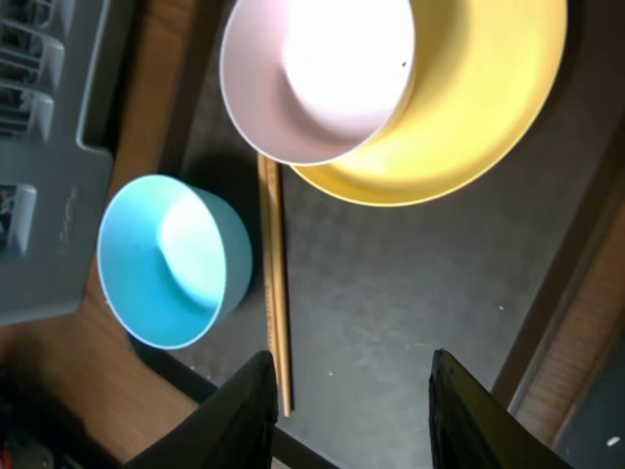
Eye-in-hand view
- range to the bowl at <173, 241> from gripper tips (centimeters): 28
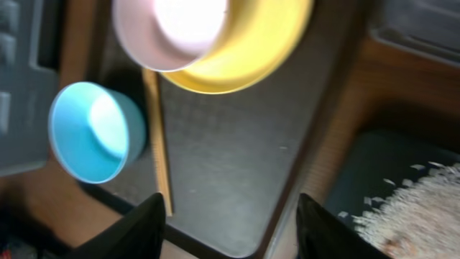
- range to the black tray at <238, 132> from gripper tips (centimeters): 17
